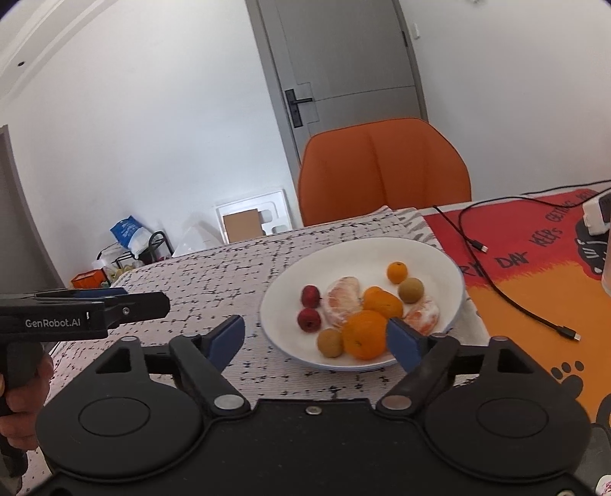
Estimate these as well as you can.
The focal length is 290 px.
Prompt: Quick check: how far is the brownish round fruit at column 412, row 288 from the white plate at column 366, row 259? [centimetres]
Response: 8.9 cm

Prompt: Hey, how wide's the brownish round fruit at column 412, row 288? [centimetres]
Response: 2.6 cm

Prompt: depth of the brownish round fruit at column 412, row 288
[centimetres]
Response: 27.3 cm

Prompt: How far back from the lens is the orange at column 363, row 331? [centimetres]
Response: 21.8 cm

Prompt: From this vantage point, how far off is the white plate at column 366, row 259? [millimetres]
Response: 350 mm

